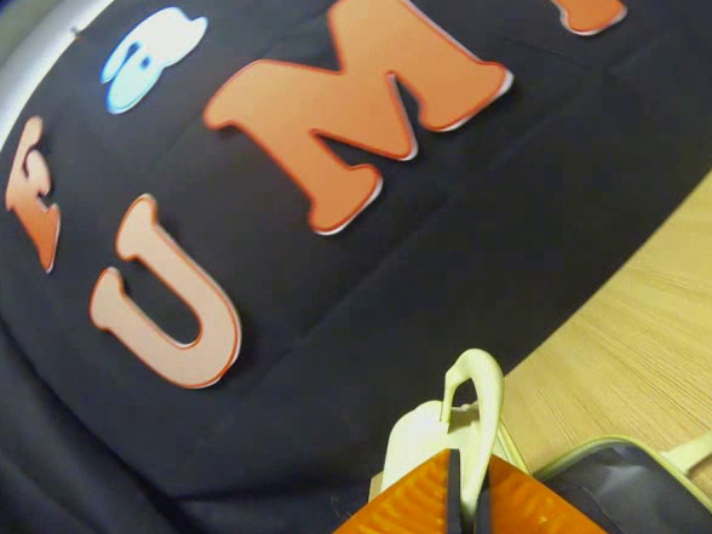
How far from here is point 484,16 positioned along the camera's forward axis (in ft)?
1.180

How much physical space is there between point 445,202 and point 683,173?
370 mm

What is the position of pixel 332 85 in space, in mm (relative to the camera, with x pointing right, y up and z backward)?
(-39, 225, -387)

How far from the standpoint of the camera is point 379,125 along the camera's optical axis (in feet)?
1.314

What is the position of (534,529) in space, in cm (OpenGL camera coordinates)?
(4.1, -7.9, -7.2)

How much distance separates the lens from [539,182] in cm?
41.8

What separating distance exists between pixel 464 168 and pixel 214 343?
0.404 metres

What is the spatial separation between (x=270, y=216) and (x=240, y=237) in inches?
1.91

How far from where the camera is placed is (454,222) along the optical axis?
0.438 metres

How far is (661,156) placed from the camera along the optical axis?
39.7 centimetres

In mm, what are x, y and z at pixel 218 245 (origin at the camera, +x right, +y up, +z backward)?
(-170, 31, -455)

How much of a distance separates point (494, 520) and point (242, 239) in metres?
0.423

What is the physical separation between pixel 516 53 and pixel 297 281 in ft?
1.344

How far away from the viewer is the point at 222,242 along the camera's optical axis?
45.3 centimetres

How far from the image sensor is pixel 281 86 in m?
0.390

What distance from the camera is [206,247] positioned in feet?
1.499

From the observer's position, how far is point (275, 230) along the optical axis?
1.459 feet

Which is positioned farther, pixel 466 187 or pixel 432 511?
pixel 466 187

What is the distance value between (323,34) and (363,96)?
0.103 metres

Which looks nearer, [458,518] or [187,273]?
[458,518]

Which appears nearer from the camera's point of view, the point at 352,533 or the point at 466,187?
the point at 352,533
